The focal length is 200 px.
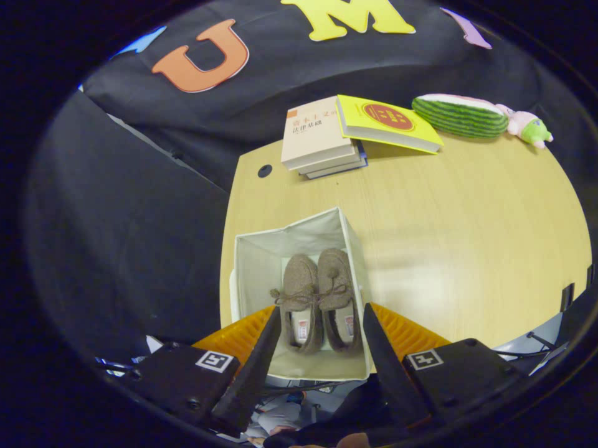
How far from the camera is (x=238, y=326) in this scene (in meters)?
0.110

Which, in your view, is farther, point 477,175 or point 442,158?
point 442,158

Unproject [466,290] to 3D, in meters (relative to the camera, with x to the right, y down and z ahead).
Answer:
(0.315, 0.147, 0.260)

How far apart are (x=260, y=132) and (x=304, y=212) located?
447mm

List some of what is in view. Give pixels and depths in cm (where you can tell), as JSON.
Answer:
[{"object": "wooden table", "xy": [464, 236], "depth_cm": 30.8}, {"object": "pale fabric storage box", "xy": [265, 261], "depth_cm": 38.9}, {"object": "small pink-green plush", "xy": [529, 127]}, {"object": "watermelon-slice plush", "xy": [461, 115], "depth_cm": 29.7}, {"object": "yellow book", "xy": [386, 121], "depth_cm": 37.4}]

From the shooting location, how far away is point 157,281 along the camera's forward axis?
2.343ft

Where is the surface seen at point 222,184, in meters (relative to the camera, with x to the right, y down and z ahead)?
(-0.394, -0.228, 0.950)

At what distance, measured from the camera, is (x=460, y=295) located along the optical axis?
26.2 centimetres

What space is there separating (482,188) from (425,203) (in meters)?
0.173

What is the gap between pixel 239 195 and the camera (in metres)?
0.662

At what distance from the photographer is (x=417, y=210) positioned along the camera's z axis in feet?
1.262

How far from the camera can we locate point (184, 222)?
84.0 cm

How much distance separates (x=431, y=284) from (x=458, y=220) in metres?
0.171

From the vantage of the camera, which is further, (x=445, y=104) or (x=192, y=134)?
(x=192, y=134)

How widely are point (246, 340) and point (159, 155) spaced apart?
0.943 metres

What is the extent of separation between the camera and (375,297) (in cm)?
34.8

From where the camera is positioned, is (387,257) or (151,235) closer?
(387,257)

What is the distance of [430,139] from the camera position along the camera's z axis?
36.6 cm
